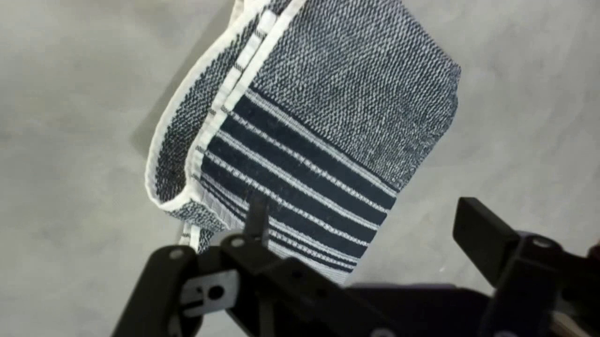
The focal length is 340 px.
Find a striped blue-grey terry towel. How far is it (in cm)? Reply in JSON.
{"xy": [307, 118], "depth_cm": 25.6}
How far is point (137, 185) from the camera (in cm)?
27.4
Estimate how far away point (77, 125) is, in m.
0.24
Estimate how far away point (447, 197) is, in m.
0.41
